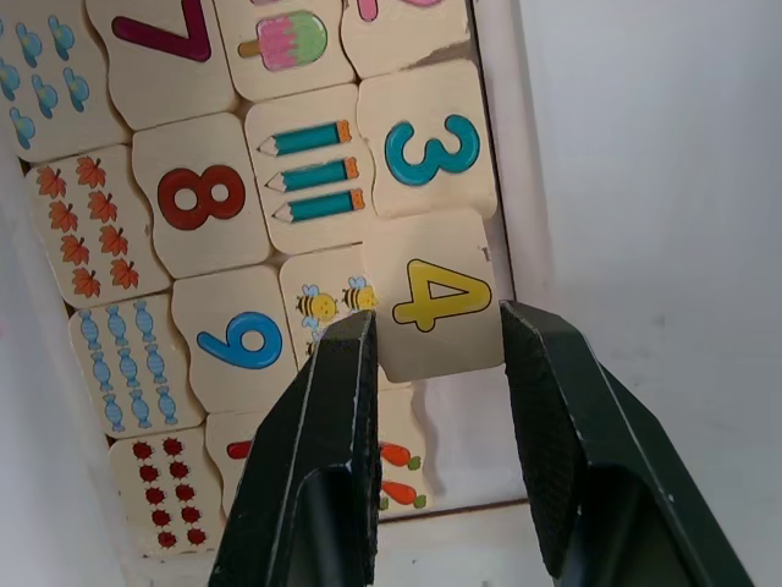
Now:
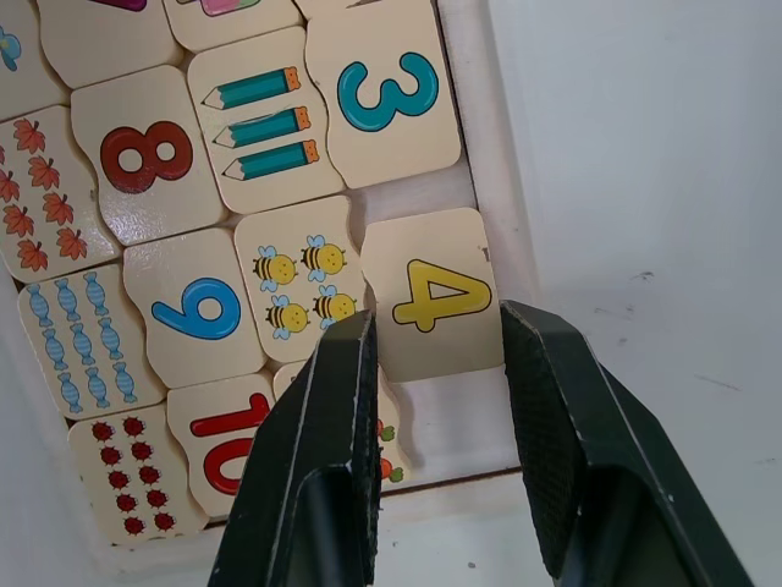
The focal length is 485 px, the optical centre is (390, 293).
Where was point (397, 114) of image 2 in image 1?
[440, 171]
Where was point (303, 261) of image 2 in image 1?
[344, 300]
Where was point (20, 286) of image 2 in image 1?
[71, 311]
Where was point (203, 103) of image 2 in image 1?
[258, 149]
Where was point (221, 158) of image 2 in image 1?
[272, 201]
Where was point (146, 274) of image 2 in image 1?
[193, 305]
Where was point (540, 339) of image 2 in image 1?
on the gripper
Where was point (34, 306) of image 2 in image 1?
[85, 330]
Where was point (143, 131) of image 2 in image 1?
[199, 173]
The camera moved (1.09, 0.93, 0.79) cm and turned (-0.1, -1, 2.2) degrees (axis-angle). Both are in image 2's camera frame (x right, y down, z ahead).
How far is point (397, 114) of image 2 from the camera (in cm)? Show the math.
In image 1: (440, 171)
Lens distortion: small
Corrected for the turn = (440, 171) rotated by (0.1, 1, -2.2) degrees = (444, 168)
Parallax in y = 168 - 114 = 54 px
Pixels from centre = 168 - 293 = -125 px
Depth = (focal length * move down - pixels from centre * move ahead) / parallax = (485 * 0.93 - (-125) * 0.79) / 54 = (451.05 - (-98.75)) / 54 = 549.8 / 54 = 10.2 cm
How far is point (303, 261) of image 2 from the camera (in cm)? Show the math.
In image 1: (344, 300)
Lens distortion: small
Corrected for the turn = (344, 300) rotated by (0.1, 1, -2.2) degrees = (353, 301)
Parallax in x = 353 - 303 = 50 px
Pixels from centre = 353 - 390 = -37 px
Depth = (focal length * move right - pixels from centre * move ahead) / parallax = (485 * 1.09 - (-37) * 0.79) / 50 = (528.65 - (-29.23)) / 50 = 557.88 / 50 = 11.2 cm
